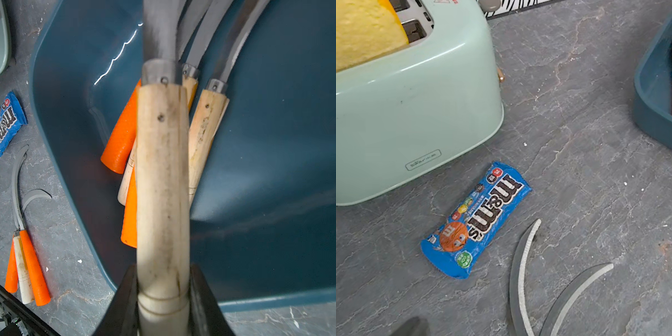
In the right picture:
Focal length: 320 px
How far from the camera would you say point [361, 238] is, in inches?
approximately 16.0 in
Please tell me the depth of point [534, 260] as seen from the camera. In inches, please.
approximately 14.7 in
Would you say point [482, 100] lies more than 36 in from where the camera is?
no
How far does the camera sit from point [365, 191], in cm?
approximately 39.2 cm
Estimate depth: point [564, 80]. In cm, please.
approximately 48.0 cm
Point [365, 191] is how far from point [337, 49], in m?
approximately 0.155 m
